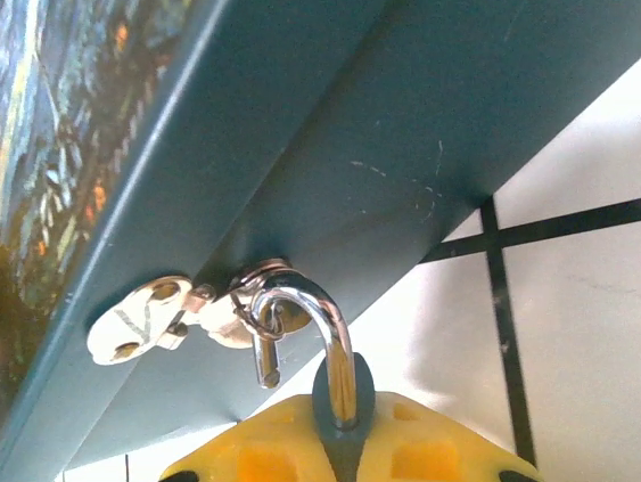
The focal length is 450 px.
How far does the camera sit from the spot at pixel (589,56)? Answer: Approximately 7.1 centimetres.
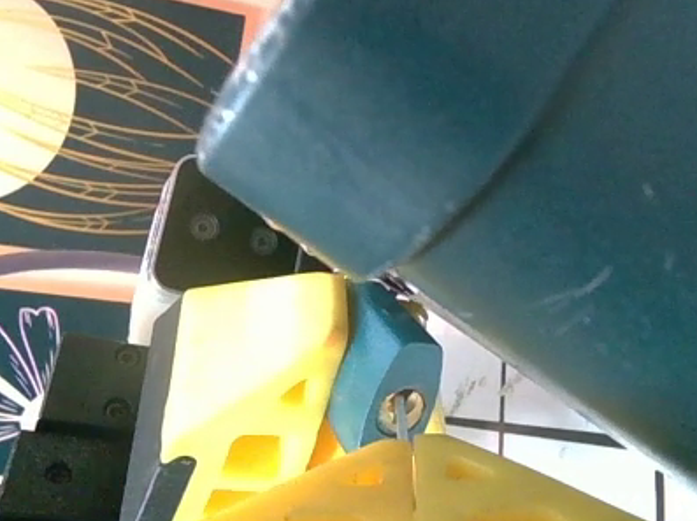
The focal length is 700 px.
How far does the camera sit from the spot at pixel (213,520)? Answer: Approximately 7.2 centimetres.
